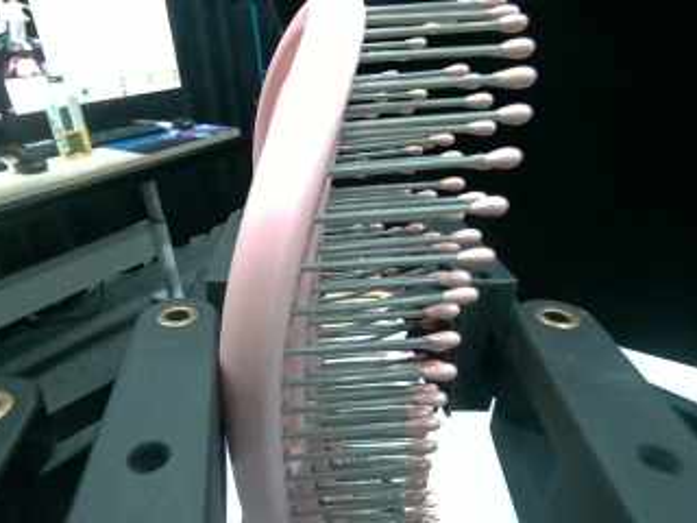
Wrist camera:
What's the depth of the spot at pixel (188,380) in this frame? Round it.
Approximately 6 centimetres.
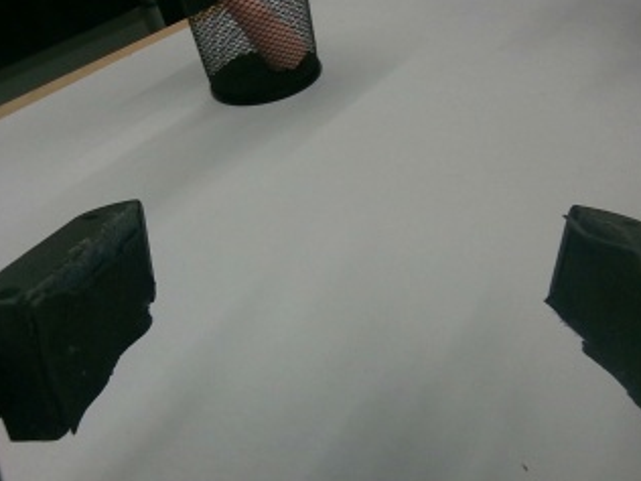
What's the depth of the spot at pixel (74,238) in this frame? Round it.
Approximately 8 centimetres.
